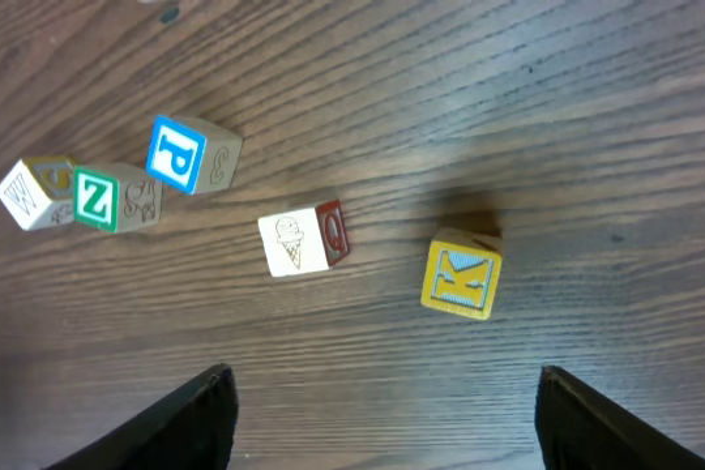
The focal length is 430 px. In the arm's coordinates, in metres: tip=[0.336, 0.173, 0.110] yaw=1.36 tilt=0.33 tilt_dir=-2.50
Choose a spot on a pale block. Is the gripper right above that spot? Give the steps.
Pale block: pixel (195, 148)
Going straight down, the gripper lands at: (436, 274)
Gap right in the picture ≈ -0.115 m
Gap up in the picture ≈ 0.051 m
Picture right, in the arm's axes = (cos(yaw), sin(yaw)) = (cos(1.36), sin(1.36)) = (0.209, 0.978)
Picture up, in the arm's axes = (-sin(yaw), cos(yaw)) = (-0.978, 0.209)
Move = gap right × picture right + gap up × picture up = -0.115 × (0.209, 0.978) + 0.051 × (-0.978, 0.209) = (-0.074, -0.102) m
Target = tip + move = (0.336, 0.173) + (-0.074, -0.102) = (0.262, 0.071) m
Length of the move = √((-0.074)² + (-0.102)²) = 0.126 m
Lined up (within 0.02 m)? 0.126 ≥ 0.02, so no
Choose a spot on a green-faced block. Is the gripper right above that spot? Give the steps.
Green-faced block: pixel (116, 195)
Going straight down, the gripper lands at: (436, 274)
Gap right in the picture ≈ -0.166 m
Gap up in the picture ≈ 0.027 m
Picture right, in the arm's axes = (cos(yaw), sin(yaw)) = (cos(1.36), sin(1.36)) = (0.209, 0.978)
Picture up, in the arm's axes = (-sin(yaw), cos(yaw)) = (-0.978, 0.209)
Move = gap right × picture right + gap up × picture up = -0.166 × (0.209, 0.978) + 0.027 × (-0.978, 0.209) = (-0.061, -0.157) m
Target = tip + move = (0.336, 0.173) + (-0.061, -0.157) = (0.275, 0.016) m
Length of the move = √((-0.061)² + (-0.157)²) = 0.168 m
Lined up (within 0.02 m)? 0.168 ≥ 0.02, so no
